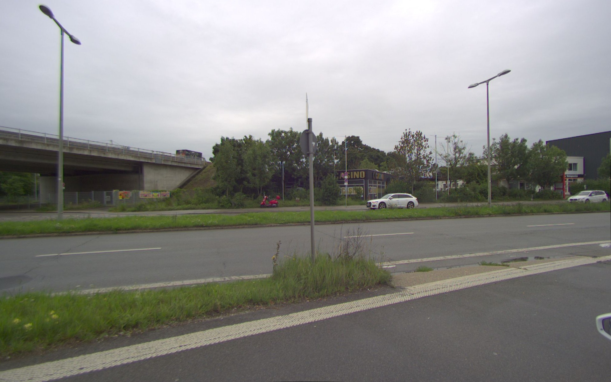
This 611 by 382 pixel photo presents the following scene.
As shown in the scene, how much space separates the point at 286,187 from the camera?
40.9 meters

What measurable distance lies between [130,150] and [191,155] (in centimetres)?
1627

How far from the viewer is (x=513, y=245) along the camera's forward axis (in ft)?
28.5

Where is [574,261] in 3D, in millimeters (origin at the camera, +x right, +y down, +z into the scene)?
(5646, 1391, 6640)

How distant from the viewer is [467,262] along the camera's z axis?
6.78m

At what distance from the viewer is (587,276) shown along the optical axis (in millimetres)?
5505

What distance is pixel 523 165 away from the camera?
136 ft

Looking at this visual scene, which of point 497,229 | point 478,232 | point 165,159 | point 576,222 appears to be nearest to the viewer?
point 478,232

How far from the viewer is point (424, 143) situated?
37.6 m

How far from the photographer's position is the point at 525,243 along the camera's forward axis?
920 centimetres

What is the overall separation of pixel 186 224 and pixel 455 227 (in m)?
10.9

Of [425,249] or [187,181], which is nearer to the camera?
[425,249]

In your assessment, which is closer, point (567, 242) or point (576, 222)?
point (567, 242)

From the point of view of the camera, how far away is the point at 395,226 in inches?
500

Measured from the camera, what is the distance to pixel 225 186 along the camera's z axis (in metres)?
31.7

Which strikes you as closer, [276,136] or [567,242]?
[567,242]

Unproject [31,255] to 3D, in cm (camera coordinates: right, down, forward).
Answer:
(-687, 149, 781)

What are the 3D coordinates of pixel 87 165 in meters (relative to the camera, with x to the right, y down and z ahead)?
(-34.94, -4.20, 49.62)

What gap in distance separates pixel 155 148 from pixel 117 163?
5697mm

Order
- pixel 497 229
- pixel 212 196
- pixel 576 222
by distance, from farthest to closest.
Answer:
pixel 212 196 > pixel 576 222 > pixel 497 229

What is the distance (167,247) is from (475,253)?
27.0ft

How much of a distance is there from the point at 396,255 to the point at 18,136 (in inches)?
1665

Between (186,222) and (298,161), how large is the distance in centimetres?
3076
